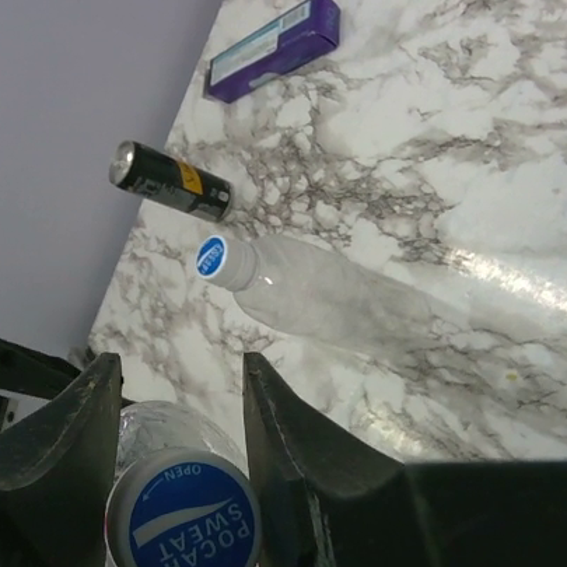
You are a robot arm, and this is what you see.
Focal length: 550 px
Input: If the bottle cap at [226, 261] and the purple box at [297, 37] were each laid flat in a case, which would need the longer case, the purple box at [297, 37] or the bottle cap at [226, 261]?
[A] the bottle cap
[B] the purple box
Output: B
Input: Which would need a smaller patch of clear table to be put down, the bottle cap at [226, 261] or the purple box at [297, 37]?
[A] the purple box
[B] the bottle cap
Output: B
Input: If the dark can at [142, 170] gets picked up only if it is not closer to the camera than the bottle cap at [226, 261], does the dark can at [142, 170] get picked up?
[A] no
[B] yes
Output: B
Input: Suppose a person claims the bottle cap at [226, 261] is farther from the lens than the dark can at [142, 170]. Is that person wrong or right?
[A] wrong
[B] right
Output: A
